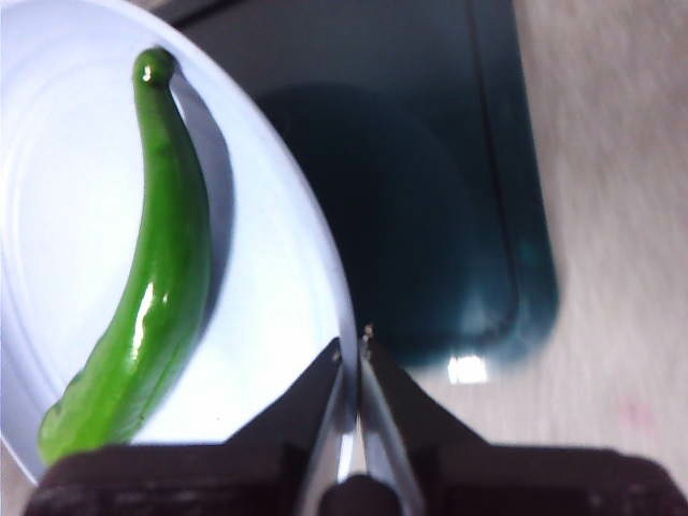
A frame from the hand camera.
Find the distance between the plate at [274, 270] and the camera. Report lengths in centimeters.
Its depth is about 14.6 centimeters.
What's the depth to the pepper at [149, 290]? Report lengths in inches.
The camera is 5.7 inches from the pepper at [149, 290].
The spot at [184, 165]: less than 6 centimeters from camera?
No.
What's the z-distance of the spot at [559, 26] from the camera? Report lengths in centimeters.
I'd say 15.2 centimeters.
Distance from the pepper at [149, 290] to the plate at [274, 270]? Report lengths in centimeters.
Just about 3.7 centimeters.
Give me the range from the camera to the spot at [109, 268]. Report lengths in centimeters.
It's about 17.7 centimeters away.
